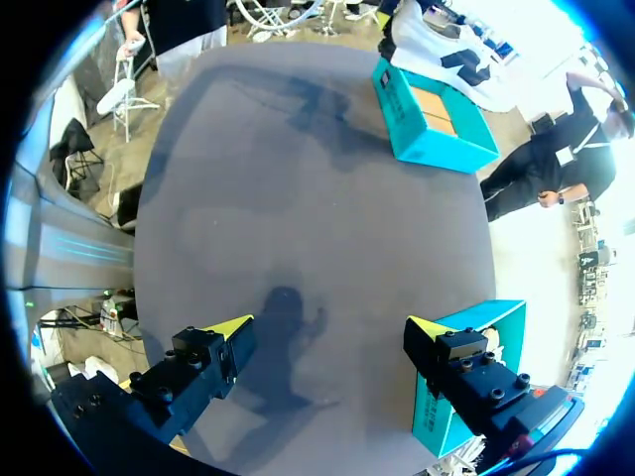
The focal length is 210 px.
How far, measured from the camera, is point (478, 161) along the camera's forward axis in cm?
45.4

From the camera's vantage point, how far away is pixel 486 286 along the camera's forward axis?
0.495 meters

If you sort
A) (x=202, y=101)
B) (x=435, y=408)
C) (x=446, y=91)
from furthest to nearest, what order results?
(x=446, y=91) → (x=202, y=101) → (x=435, y=408)

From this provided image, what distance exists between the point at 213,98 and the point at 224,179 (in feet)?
0.956

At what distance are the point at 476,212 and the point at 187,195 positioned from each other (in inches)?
30.51

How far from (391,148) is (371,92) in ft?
0.732

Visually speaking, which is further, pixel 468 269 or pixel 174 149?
pixel 468 269

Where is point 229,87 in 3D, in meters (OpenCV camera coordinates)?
(-0.295, -0.452, 0.425)

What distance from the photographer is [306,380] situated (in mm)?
361

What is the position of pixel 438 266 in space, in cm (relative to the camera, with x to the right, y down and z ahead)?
(26.0, 5.5, 46.2)

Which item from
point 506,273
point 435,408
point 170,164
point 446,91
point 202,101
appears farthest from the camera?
point 506,273

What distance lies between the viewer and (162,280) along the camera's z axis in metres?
0.328

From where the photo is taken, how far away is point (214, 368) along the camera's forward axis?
65 millimetres

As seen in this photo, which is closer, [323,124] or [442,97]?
[323,124]

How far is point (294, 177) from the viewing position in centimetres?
42.2

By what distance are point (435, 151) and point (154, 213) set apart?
0.676 m

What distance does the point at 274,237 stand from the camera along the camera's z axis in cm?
39.5

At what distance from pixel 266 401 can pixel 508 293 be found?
2.332 metres

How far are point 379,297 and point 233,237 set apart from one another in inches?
12.62

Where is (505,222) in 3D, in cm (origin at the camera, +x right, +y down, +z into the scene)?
(187.8, -22.8, 166.8)

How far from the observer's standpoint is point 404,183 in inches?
18.77

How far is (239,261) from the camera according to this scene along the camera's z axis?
37.3 cm

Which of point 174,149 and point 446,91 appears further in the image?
point 446,91
